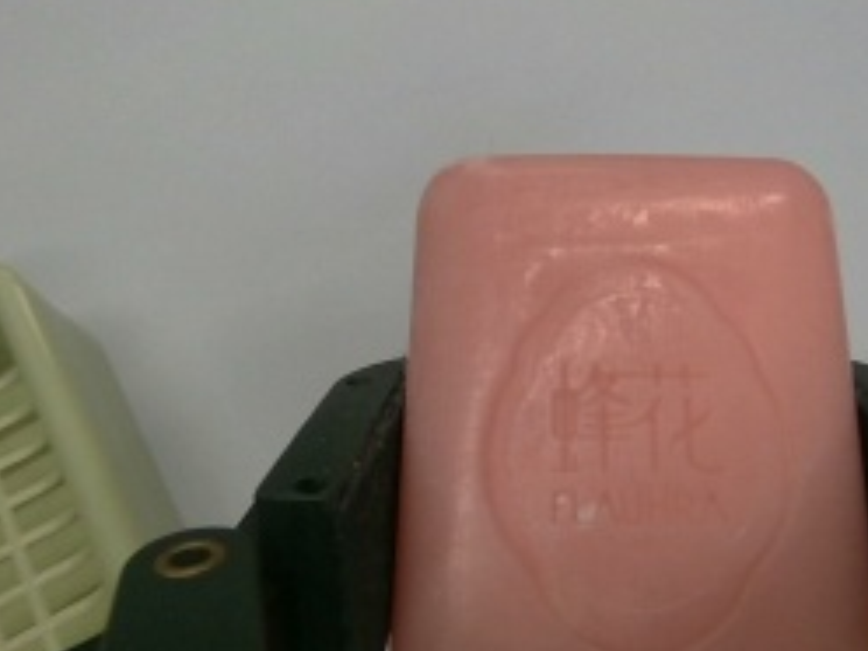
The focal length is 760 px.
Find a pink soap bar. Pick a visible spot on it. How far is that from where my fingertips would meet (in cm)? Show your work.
Where the fingertips would meet: pixel (600, 421), depth ≈ 11.4 cm
Pink soap bar: pixel (635, 628), depth ≈ 6.9 cm
Forward = object depth − fingertip depth = 6.9 − 11.4 = -4.5 cm
Right of the fingertips ≈ -0.1 cm
Down from the fingertips ≈ 1.6 cm
Straight-line distance = √(forward² + right² + down²) = √((-4.5)² + (-0.1)² + 1.6²) = 4.8 cm
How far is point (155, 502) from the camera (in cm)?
16.3
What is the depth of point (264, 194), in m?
0.217
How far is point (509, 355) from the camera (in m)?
0.076
